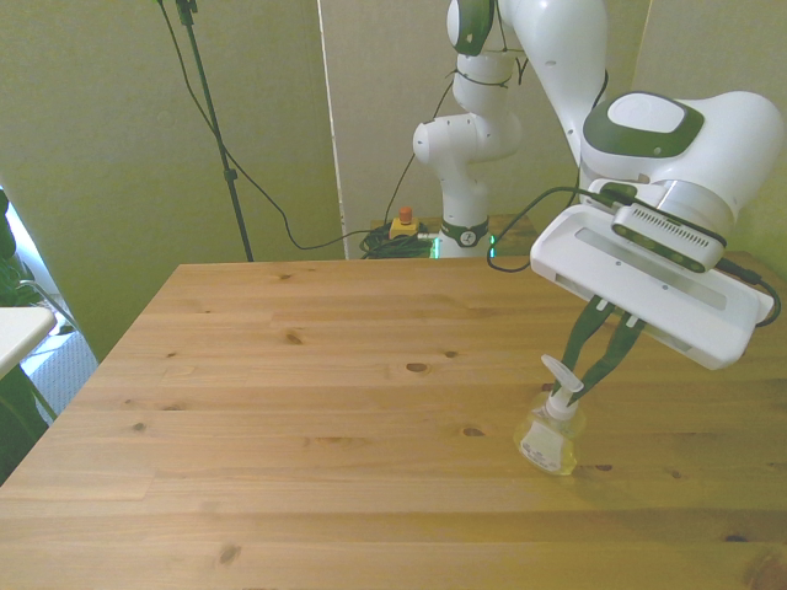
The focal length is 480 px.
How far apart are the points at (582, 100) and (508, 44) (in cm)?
20.0
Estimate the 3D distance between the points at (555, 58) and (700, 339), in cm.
40.1
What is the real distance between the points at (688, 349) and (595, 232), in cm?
13.4
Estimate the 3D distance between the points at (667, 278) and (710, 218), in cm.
6.2
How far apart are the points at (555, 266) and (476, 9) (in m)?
0.474
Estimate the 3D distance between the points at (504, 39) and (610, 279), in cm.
49.6
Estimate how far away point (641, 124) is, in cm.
46.6
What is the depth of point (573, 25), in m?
0.589
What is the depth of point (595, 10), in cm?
58.6
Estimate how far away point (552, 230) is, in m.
0.476
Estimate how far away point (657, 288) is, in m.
0.433
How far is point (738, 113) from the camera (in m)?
0.452
